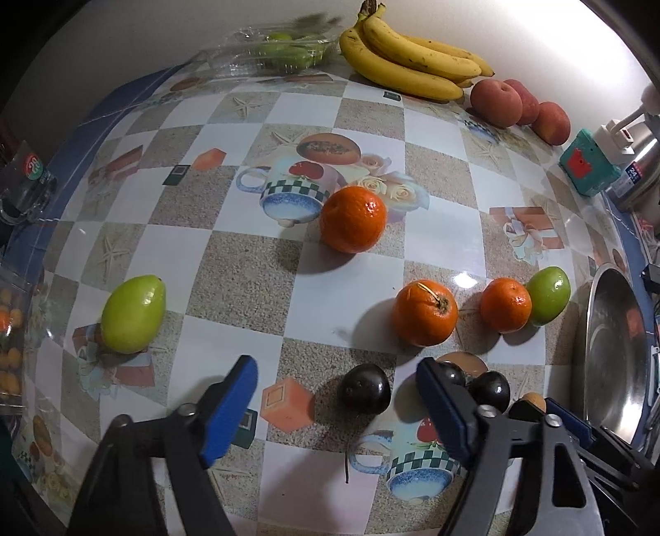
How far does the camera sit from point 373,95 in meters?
0.224

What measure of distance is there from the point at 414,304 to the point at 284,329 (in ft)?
0.243

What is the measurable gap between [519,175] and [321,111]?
226mm

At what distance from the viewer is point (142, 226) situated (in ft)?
0.523

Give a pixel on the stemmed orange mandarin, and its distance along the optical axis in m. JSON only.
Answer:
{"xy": [425, 313], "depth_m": 0.120}

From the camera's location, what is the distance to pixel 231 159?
0.182 m

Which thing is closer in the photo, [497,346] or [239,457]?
[239,457]

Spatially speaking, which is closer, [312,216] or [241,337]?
[241,337]

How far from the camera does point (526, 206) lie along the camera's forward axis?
0.631ft

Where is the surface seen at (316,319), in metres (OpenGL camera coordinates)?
(-0.010, -0.017, -0.147)

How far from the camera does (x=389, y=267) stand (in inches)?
6.34

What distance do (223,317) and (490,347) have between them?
0.580 feet

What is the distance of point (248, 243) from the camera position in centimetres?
16.0

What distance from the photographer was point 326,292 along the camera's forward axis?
153mm

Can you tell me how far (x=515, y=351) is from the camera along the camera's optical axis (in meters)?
0.148

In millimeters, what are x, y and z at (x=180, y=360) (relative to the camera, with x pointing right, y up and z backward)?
(-95, -44, -132)

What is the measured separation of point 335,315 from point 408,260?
0.062 m

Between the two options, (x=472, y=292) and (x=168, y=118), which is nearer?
(x=472, y=292)

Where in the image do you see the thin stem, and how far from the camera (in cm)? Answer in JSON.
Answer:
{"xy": [346, 462], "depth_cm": 12.0}
